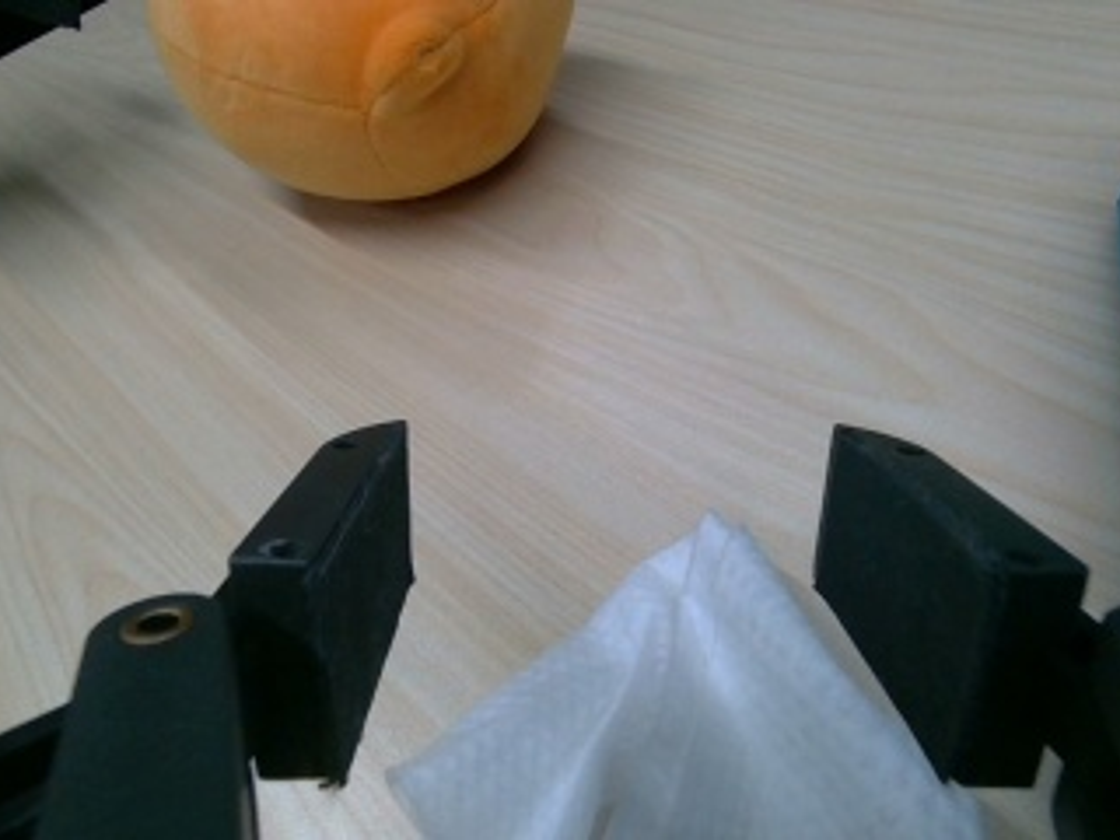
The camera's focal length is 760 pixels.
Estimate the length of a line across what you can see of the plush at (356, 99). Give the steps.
Actual size ≈ 11.3 cm
Opposite edges: (183, 99), (544, 99)
Apparent size = 544 - 183 = 361 px
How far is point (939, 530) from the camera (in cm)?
7.5
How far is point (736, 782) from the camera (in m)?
0.114
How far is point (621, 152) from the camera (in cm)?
27.1
